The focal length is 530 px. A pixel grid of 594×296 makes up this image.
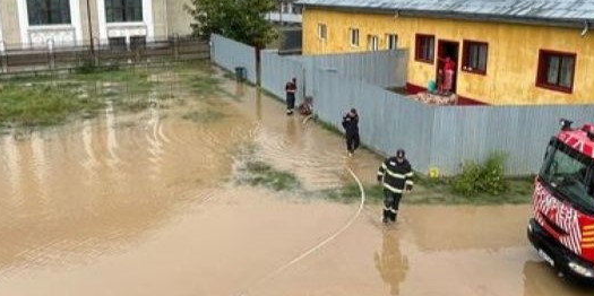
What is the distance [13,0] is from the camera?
1208 inches

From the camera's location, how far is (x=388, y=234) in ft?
32.4

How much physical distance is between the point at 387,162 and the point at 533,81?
803cm

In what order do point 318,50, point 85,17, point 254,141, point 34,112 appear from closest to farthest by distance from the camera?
point 254,141
point 34,112
point 318,50
point 85,17

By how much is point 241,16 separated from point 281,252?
2206cm

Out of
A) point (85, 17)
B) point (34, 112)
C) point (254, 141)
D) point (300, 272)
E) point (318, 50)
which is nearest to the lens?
point (300, 272)

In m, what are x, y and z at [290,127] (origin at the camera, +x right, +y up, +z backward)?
(-0.26, 0.72, -17.01)

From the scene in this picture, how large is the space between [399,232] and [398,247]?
1.98 feet

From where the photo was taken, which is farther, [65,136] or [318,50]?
[318,50]

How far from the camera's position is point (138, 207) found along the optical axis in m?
11.0

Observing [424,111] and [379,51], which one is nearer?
[424,111]

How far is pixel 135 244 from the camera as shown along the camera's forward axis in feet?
30.8

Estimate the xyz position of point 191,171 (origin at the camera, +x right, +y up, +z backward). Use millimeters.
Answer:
(-2624, -531, -13056)

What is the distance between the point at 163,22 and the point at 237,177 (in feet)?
83.3

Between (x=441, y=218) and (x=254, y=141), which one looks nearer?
(x=441, y=218)

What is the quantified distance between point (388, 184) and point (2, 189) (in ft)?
27.8

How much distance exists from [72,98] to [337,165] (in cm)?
1262

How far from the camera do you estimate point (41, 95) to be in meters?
20.9

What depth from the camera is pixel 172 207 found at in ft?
36.1

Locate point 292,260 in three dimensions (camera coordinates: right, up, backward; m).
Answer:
(-0.10, -1.79, -8.85)

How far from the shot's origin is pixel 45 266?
8.62 meters

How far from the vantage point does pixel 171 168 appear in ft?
43.3

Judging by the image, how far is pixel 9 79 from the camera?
25093 mm
